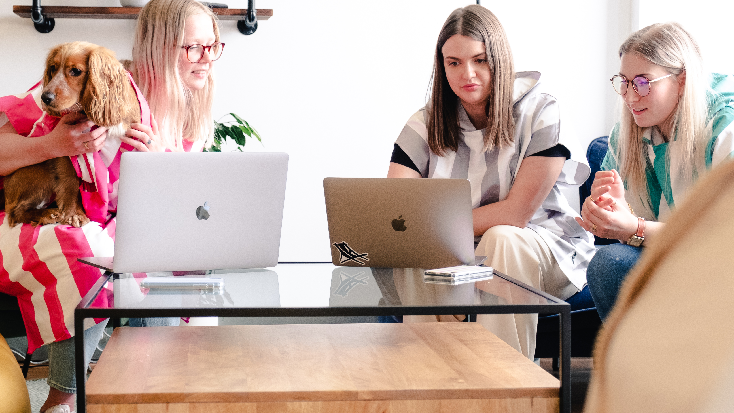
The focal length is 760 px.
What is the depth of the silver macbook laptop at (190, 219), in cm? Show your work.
Edges: (116, 210), (283, 209)
Actual size ≈ 34.1 cm
Size in pixels = √((283 - 116)² + (210 - 209)²) = 167 px
Distance = focal length × actual size / size in pixels = 760 × 34.1 / 167 = 155.2 cm
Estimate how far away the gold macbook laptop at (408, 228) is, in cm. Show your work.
Edges: (327, 222), (472, 222)
Actual size ≈ 31.4 cm
Size in pixels = 472 - 327 = 145 px
Distance = focal length × actual size / size in pixels = 760 × 31.4 / 145 = 164.6 cm
